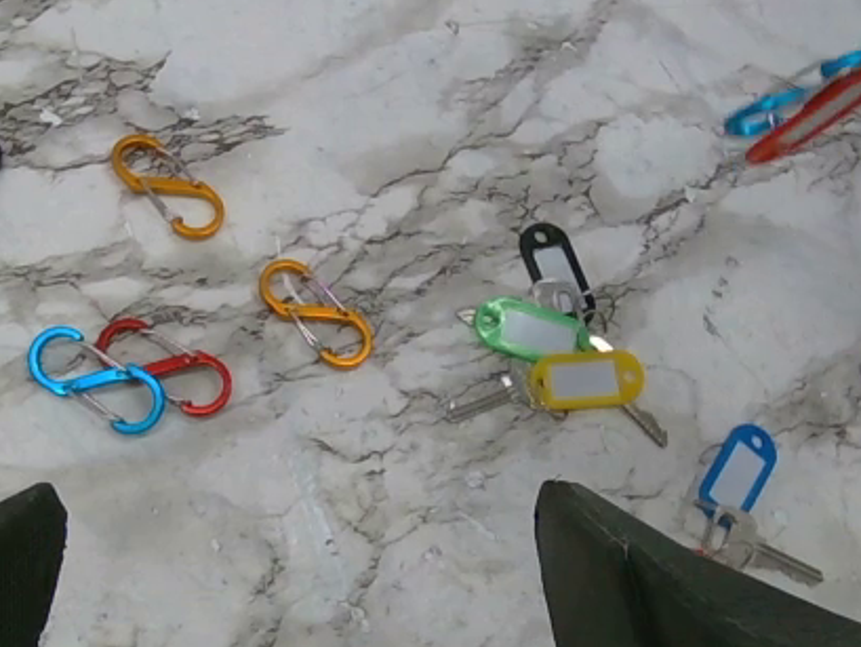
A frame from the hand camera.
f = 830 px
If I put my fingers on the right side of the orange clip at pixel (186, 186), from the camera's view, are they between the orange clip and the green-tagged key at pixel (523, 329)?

yes

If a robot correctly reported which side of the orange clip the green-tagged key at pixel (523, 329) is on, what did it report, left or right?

right

